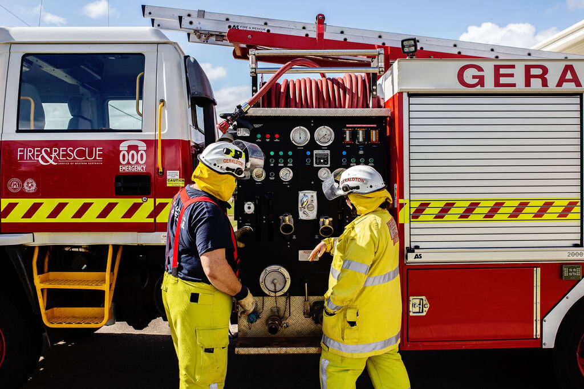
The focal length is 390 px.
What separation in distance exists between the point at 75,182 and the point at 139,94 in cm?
87

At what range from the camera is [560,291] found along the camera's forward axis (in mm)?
3098

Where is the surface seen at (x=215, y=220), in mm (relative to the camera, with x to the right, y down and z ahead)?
(-463, 159, 2363)

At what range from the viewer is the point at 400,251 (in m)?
3.10

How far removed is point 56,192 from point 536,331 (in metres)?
3.99

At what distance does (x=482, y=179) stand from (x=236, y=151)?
1.95 meters

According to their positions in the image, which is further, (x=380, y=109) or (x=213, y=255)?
(x=380, y=109)

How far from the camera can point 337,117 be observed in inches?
127

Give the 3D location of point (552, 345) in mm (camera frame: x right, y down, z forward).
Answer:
(2090, 1218, 3123)

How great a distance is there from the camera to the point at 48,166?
10.1 ft

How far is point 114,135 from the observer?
310cm

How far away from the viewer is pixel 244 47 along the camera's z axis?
157 inches

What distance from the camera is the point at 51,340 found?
3361 millimetres

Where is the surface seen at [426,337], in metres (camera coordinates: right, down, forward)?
(1.07, 1.14, 3.10)

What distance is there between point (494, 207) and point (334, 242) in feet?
4.26

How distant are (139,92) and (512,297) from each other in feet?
11.3

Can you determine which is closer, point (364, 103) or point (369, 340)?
point (369, 340)

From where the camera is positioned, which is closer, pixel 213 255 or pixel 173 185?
pixel 213 255

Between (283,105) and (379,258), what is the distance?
1594mm

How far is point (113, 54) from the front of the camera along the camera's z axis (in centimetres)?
319

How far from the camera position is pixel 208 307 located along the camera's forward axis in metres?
2.40
